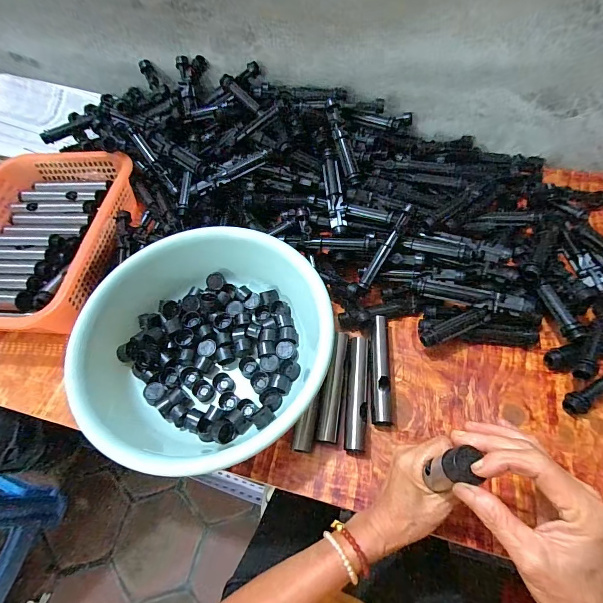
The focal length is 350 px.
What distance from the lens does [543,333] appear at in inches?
18.39

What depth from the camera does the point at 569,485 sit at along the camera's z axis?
0.706ft

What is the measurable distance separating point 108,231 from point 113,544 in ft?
2.937

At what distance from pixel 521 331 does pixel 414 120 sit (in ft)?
1.290

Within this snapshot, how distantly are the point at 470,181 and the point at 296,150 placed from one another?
0.892 feet

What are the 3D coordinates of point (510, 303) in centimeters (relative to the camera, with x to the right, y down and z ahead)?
(25.7, 0.2, 42.9)

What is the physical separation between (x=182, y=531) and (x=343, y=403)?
2.730 feet

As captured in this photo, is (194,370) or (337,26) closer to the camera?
(194,370)

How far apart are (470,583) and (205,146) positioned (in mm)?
745

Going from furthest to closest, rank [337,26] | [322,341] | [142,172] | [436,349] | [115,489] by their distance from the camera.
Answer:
[115,489]
[142,172]
[337,26]
[436,349]
[322,341]

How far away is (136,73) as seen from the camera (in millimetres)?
661

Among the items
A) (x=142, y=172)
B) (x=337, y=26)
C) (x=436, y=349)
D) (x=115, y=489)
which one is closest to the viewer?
(x=436, y=349)

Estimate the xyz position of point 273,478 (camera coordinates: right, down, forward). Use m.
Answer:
(-0.033, 0.205, 0.403)

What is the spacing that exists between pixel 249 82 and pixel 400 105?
261 mm

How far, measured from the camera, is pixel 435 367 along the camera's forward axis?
45.2cm

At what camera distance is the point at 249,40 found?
563 mm

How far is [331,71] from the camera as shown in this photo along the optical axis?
56.8 cm

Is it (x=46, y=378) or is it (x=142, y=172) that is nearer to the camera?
(x=46, y=378)

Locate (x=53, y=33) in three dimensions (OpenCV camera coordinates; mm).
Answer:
(-452, -488, 635)

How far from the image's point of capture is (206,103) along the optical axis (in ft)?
2.092

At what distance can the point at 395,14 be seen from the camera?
1.675ft

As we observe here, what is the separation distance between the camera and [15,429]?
0.584m
